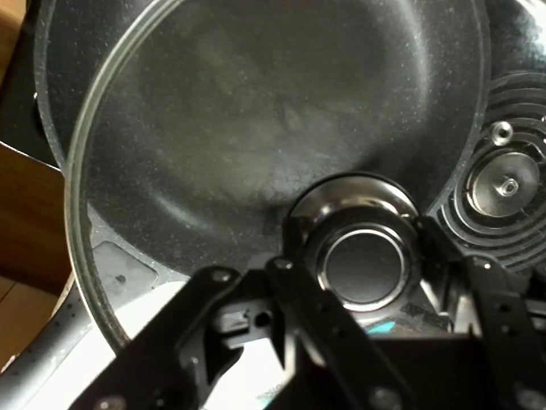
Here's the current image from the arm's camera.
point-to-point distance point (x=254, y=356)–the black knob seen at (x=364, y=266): 36.5 cm
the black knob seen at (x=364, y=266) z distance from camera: 15.9 cm
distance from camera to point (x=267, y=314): 11.8 cm
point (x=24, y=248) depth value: 130.5 cm
